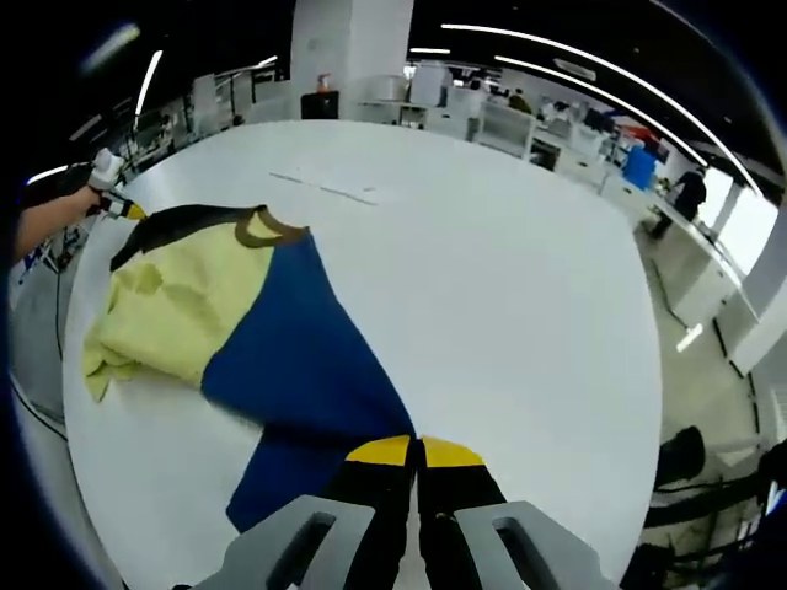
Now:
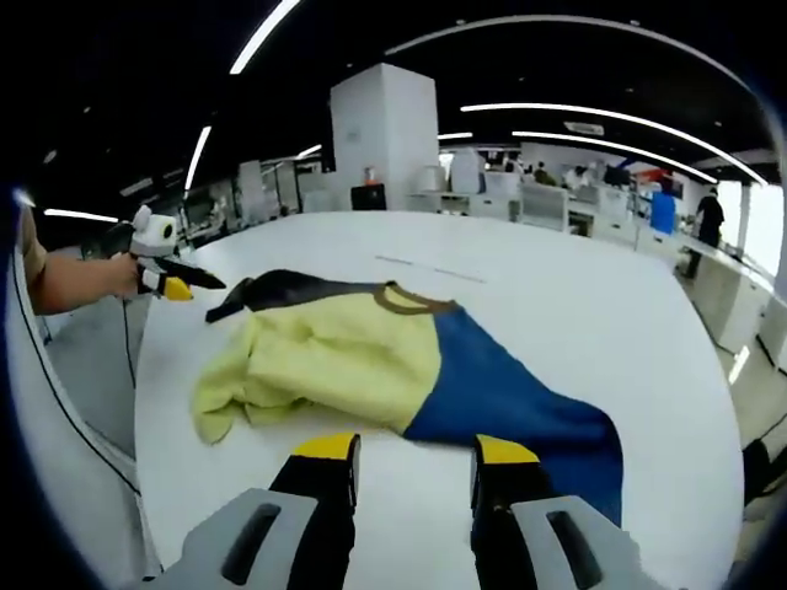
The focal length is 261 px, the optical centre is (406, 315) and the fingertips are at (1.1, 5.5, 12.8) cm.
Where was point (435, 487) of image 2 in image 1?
[207, 463]
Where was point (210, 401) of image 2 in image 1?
[90, 363]
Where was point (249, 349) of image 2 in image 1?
[109, 305]
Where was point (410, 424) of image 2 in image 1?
[200, 387]
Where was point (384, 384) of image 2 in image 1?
[189, 338]
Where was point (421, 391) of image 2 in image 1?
[212, 347]
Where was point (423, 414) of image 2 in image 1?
[210, 377]
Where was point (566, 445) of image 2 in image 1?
[338, 434]
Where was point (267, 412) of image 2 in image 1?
[121, 370]
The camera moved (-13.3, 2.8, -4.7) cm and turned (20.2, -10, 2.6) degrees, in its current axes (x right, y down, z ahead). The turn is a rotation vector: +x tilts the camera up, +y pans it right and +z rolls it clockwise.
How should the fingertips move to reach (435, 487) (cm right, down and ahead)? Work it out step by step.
Match in image 1: (207, 463)
Lens distortion: too large to triangulate
Depth ≈ 15.1 cm
Right of the camera ≈ 2.0 cm
Down from the camera ≈ 11.9 cm
From the fingertips = (right, down, depth) - fingertips = (2.0, 11.9, 15.1) - (1.1, 5.5, 12.8) = (0.9, 6.4, 2.3) cm
Between the fingers? no
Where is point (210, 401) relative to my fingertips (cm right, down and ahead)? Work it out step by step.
Match in image 1: (90, 363)
Lens distortion: too large to triangulate
Depth ≈ 18.9 cm
Right of the camera ≈ -18.9 cm
Down from the camera ≈ 8.3 cm
From the fingertips = (right, down, depth) - fingertips = (-18.9, 8.3, 18.9) - (1.1, 5.5, 12.8) = (-20.0, 2.8, 6.1) cm
Between the fingers? no
